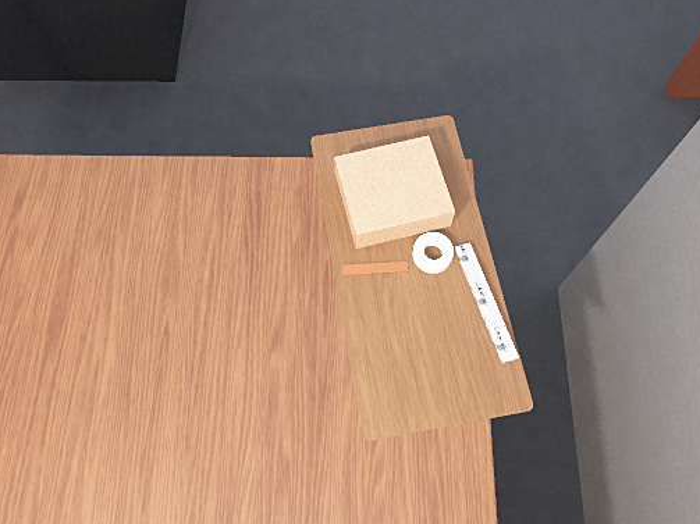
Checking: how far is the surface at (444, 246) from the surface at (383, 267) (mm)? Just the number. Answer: 104
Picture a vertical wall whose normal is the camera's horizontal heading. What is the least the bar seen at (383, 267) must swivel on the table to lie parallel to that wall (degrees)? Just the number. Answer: 3
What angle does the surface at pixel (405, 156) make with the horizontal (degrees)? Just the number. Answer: 0
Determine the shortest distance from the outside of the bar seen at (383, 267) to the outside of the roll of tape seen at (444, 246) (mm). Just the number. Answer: 12
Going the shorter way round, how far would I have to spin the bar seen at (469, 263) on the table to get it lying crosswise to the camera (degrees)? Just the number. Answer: 72
